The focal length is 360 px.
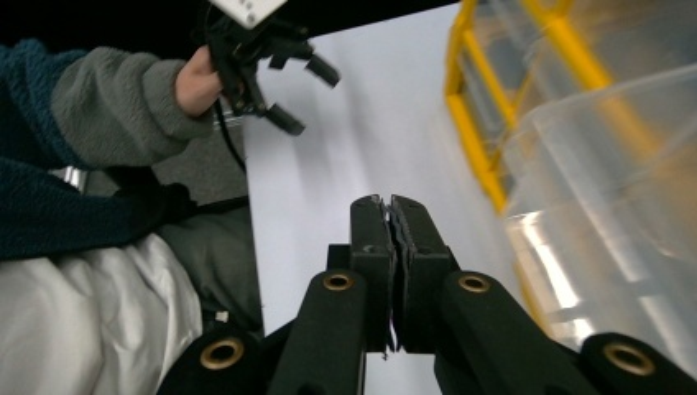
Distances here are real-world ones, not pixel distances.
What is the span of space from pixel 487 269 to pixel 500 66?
201 millimetres

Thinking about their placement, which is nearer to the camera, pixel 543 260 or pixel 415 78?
pixel 543 260

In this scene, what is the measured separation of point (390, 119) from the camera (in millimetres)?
487

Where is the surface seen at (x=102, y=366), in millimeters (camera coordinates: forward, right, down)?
(377, -261, 179)

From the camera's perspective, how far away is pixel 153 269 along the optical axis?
1.561ft

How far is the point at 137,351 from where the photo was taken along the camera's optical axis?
0.390m

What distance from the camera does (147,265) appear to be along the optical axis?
47.9 centimetres

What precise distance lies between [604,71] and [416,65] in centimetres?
34.4

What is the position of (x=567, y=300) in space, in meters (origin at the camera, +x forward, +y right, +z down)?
(0.289, 0.179, 0.084)

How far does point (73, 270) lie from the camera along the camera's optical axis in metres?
0.415

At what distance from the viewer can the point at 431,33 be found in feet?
1.834

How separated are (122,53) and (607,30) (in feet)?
1.514

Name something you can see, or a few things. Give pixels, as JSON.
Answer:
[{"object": "clear drawer", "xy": [592, 206]}]

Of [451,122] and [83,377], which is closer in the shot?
[83,377]

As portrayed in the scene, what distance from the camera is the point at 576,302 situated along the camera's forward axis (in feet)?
0.913

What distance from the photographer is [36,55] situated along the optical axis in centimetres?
39.7

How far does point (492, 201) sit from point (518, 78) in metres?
0.141

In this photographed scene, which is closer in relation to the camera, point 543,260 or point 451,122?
point 543,260
